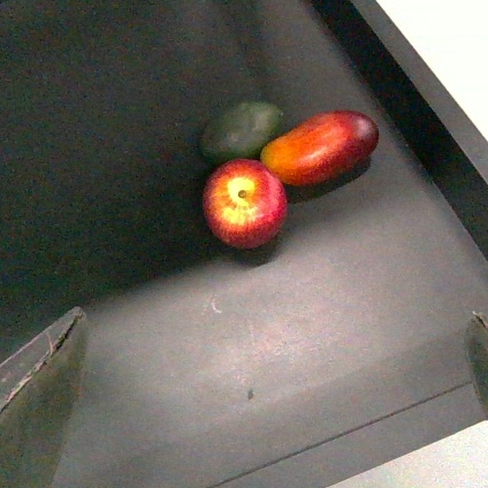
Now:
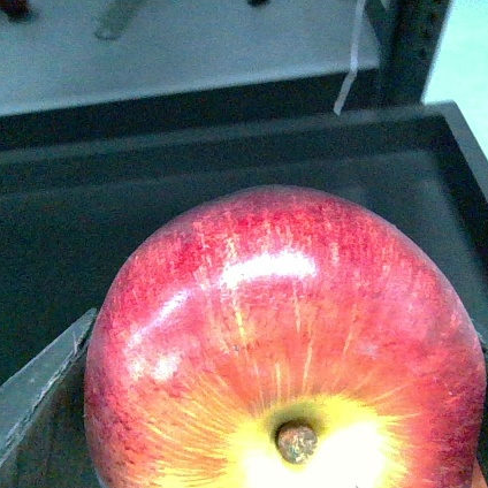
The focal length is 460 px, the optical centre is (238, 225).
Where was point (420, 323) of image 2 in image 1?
moved
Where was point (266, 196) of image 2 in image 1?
moved
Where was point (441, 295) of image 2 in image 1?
moved
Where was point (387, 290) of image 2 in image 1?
moved
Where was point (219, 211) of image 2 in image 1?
moved
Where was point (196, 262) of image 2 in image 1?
moved
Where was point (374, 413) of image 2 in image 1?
moved
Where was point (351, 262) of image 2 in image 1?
moved
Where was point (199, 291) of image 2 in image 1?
moved
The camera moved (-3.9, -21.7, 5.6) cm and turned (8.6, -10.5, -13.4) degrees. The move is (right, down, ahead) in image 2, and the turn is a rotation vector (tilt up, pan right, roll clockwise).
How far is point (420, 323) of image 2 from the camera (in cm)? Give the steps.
In image 1: it moved, so can't triangulate
Depth by eye ≈ 6.9 cm
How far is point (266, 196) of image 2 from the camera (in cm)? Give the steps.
In image 1: it moved, so can't triangulate
Depth by eye ≈ 8.0 cm
